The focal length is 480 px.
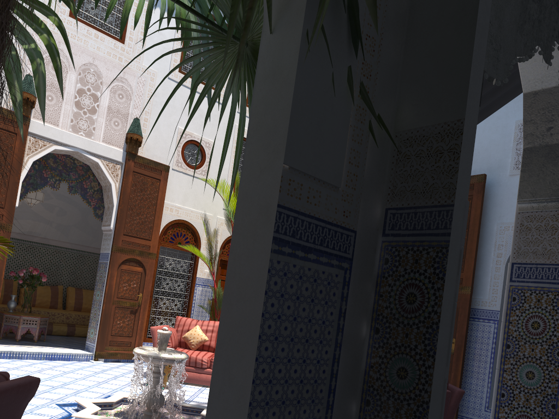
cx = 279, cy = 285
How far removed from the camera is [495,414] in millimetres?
2275

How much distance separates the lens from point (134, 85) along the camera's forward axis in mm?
5771

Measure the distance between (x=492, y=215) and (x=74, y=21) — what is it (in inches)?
194

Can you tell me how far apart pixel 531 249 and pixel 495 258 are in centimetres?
257

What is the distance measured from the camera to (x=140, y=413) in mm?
3621

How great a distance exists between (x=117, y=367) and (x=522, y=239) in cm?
452

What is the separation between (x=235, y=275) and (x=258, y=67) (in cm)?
52

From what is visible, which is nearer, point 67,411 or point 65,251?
point 67,411

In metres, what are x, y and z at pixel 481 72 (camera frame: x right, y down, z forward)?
(0.58, -0.61, 1.38)

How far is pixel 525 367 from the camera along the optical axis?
2.21 m

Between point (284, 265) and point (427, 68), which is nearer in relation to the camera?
point (284, 265)

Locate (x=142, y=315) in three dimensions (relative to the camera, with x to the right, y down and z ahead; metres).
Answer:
(-1.70, 0.38, 5.96)

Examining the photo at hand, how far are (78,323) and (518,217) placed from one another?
20.9ft

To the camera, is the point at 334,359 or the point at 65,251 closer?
the point at 334,359

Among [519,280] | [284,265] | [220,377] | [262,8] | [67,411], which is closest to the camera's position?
[220,377]

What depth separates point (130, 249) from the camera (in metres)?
5.79

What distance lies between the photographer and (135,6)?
572 cm

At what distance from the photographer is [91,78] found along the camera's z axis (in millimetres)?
5424

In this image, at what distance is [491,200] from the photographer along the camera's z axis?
15.7ft

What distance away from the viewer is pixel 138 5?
7.58ft

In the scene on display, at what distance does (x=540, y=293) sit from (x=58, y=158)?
5.20 meters

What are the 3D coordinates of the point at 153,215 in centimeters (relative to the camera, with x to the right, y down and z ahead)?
(-158, -87, 598)

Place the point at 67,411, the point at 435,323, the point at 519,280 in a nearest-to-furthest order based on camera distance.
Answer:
the point at 435,323 < the point at 519,280 < the point at 67,411
